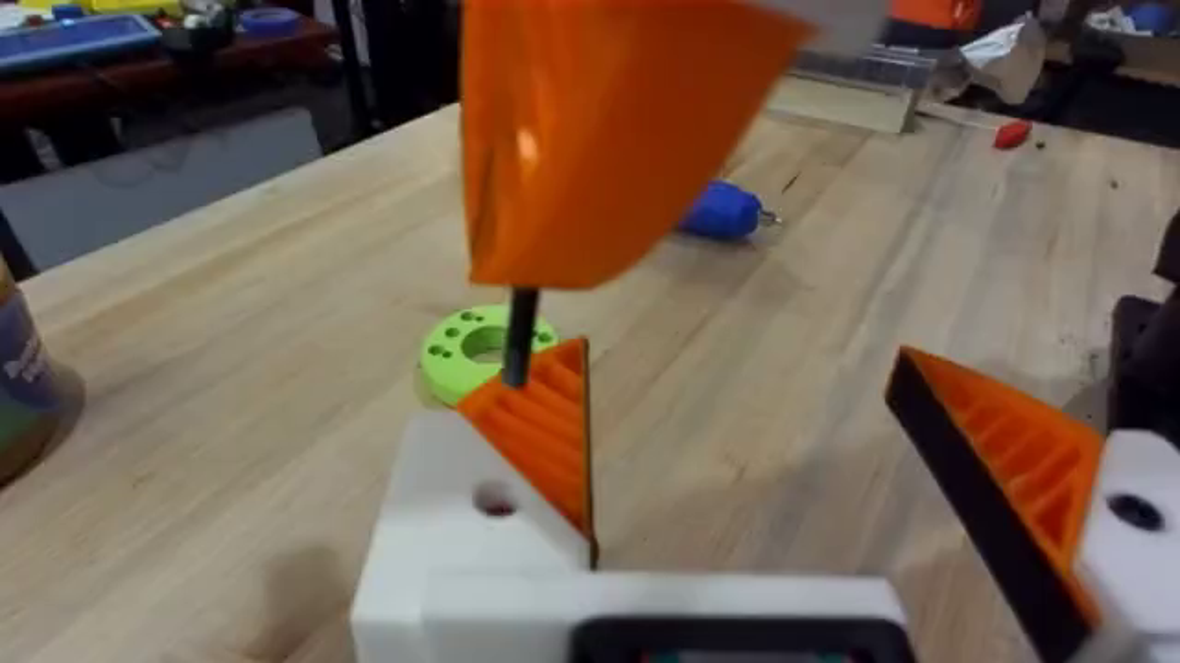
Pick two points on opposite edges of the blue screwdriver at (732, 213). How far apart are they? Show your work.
Physical size: about 4.4 cm
Edges: (723, 240), (741, 188)
Size in the image = sqrt((741 - 723)^2 + (240 - 188)^2) = 55 px
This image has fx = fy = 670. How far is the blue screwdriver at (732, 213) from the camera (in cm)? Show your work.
Distance = focal length * physical size / size in the image = 670 * 4.4 / 55 = 53.6 cm
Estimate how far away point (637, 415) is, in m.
0.406
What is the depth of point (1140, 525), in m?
0.120
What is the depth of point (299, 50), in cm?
141.7
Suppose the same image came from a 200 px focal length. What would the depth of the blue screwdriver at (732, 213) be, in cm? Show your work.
Distance = focal length * physical size / size in the image = 200 * 4.4 / 55 = 16.0 cm
